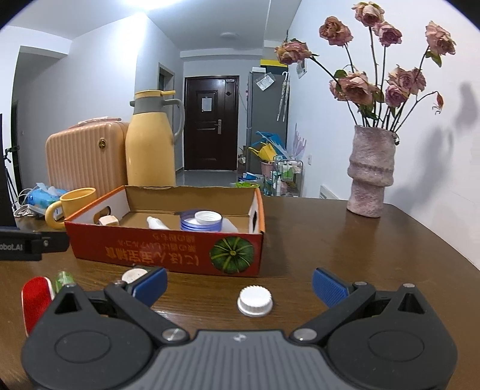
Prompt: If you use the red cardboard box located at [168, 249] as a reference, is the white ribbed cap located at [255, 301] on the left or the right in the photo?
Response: Right.

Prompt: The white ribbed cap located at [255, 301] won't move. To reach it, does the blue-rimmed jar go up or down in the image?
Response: Down.

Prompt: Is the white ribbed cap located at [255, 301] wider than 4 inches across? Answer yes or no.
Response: No.

